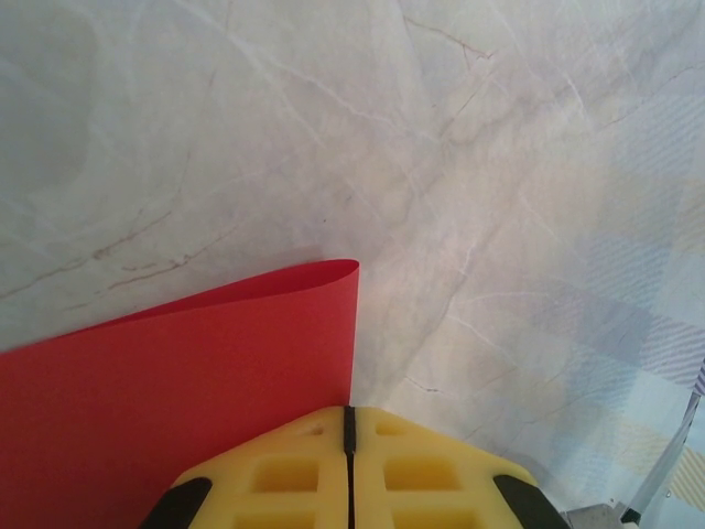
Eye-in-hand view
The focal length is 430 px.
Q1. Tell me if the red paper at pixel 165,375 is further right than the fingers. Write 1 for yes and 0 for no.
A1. 0

